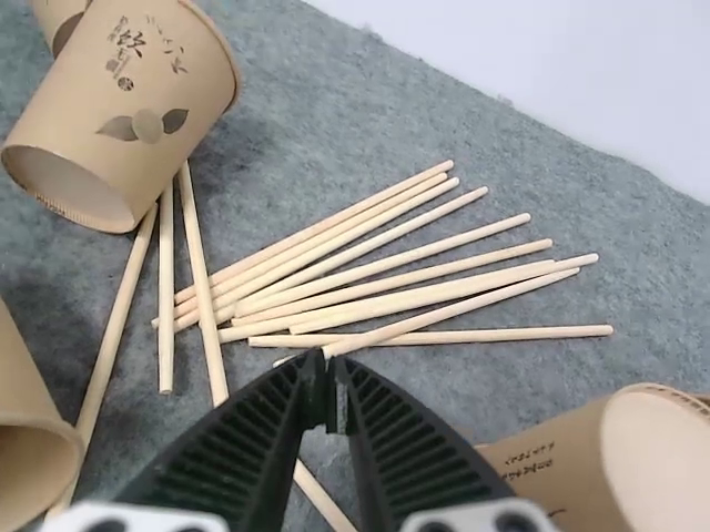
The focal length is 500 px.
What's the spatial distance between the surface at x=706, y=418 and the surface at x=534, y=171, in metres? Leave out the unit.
0.209
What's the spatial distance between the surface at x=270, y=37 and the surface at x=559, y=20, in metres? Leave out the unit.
0.201
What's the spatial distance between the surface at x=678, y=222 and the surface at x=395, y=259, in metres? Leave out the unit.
0.206
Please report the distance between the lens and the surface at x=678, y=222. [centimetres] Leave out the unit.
32.1
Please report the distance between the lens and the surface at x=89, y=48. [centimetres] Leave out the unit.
18.9
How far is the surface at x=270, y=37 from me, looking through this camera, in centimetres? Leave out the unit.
33.1
